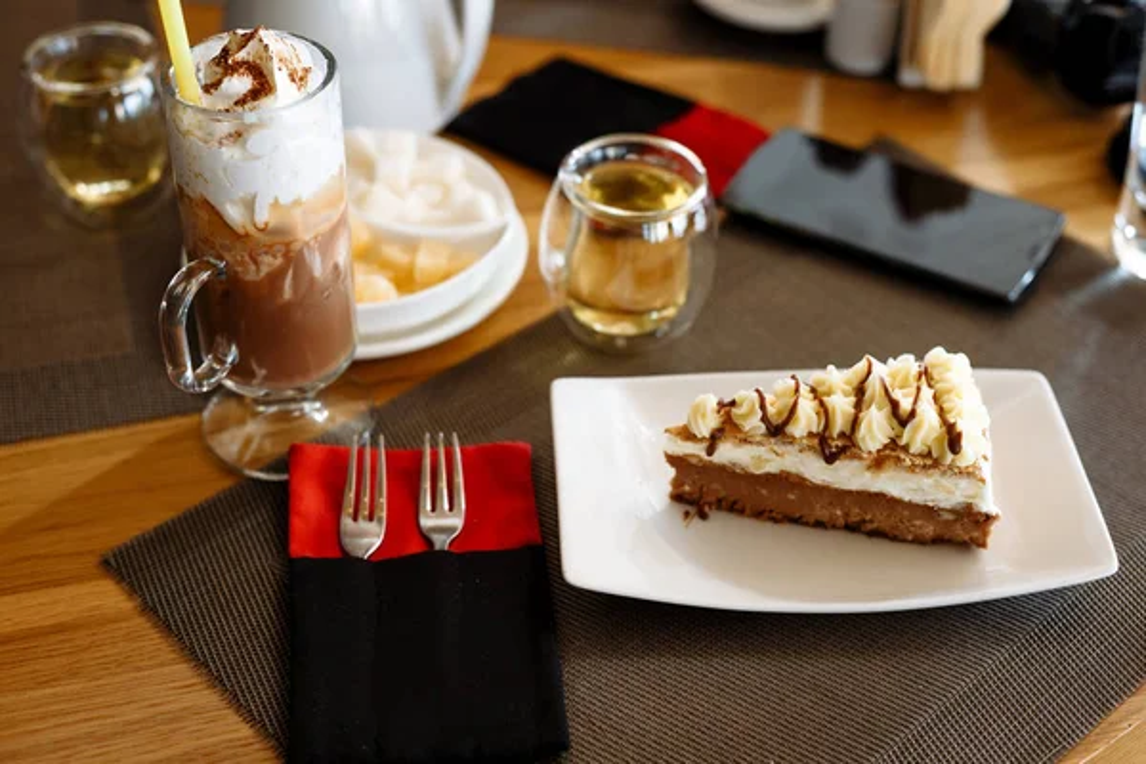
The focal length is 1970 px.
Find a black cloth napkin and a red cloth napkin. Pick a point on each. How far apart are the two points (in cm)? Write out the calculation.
Black cloth napkin: at (602, 111), depth ≈ 106.5 cm
Red cloth napkin: at (403, 472), depth ≈ 80.8 cm
Difference across the image ≈ 20.2 cm
Depth difference = 106.5 - 80.8 = 25.7 cm
Straight-line distance = √(difference across the image² + depth difference²) = √(20.2² + 25.7²) = 32.7 cm
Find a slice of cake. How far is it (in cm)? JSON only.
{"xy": [848, 451], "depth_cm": 76.7}
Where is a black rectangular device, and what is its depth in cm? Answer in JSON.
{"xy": [898, 214], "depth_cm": 96.6}
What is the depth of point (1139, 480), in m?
0.826
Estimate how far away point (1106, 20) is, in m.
1.026
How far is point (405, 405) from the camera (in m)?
0.860
